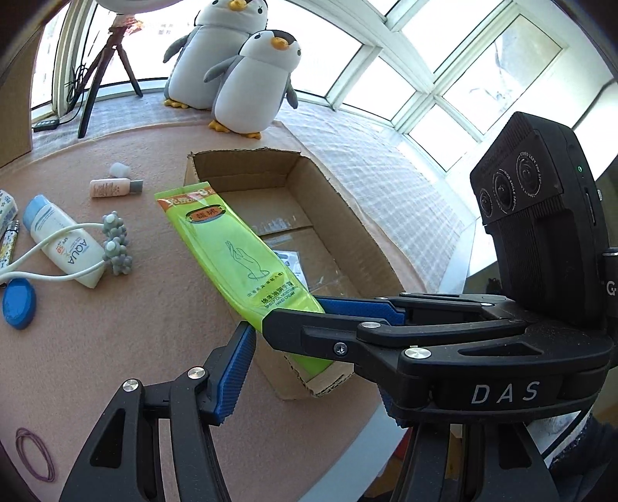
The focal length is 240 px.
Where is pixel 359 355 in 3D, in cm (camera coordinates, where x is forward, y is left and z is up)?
(7.5, -1.7, -3.1)

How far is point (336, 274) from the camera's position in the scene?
0.304 metres

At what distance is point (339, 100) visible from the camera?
0.778m

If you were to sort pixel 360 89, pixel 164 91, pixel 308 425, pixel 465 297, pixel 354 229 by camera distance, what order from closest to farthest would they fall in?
pixel 465 297
pixel 308 425
pixel 354 229
pixel 164 91
pixel 360 89

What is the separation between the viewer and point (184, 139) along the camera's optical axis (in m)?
0.308

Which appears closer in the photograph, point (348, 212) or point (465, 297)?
point (465, 297)

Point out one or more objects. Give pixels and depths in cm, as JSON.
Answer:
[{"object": "pink cloth table cover", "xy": [116, 328], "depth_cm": 14.8}]

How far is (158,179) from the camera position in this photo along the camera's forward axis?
0.813ft

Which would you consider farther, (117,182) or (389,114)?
(389,114)

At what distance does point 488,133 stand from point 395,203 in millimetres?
1129

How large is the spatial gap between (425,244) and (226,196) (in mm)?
448

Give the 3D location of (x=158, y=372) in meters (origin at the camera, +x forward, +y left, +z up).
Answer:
(0.152, 0.125, -0.090)

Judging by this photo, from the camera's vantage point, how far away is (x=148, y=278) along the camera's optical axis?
188 mm

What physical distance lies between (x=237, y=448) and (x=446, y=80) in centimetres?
174.4

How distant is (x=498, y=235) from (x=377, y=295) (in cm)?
19.1

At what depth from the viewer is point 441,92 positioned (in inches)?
40.30

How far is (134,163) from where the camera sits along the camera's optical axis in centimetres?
23.9

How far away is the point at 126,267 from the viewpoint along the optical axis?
0.173m
